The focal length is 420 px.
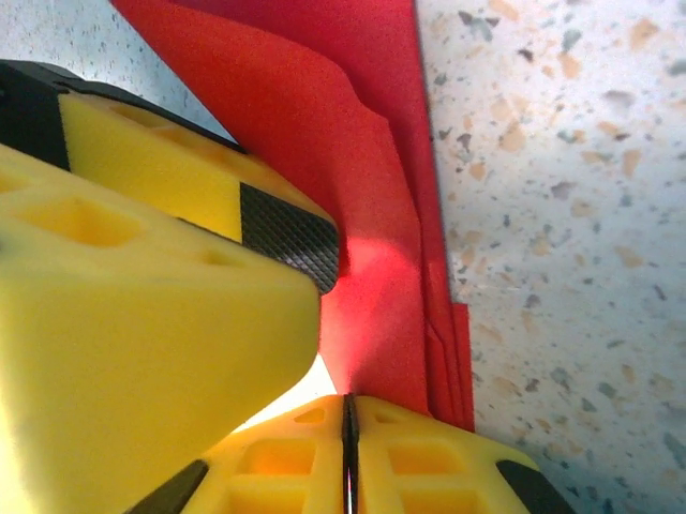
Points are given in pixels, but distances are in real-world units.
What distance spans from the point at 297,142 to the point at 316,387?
6.0 centimetres

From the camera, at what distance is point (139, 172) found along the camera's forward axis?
85mm

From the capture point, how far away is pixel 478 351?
0.071 meters

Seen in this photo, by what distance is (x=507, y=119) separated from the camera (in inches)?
2.38

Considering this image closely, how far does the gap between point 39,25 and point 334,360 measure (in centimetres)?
25.6

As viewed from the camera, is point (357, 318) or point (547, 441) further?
point (357, 318)

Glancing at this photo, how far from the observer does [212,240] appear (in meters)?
0.053

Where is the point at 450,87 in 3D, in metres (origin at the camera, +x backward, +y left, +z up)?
(-0.066, -0.017, 0.027)

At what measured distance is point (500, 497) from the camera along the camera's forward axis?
2.10 inches

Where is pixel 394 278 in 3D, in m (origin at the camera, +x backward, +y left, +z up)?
(-0.078, -0.009, -0.003)

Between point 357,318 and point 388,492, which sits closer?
point 388,492

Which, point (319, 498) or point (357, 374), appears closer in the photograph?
point (319, 498)

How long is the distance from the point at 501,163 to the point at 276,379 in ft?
0.147

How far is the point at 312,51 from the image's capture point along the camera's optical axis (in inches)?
3.08

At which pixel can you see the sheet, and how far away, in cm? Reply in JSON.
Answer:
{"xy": [359, 139], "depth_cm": 7.6}

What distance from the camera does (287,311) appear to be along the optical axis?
5.4 centimetres

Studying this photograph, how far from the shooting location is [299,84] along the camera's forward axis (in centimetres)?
8.1
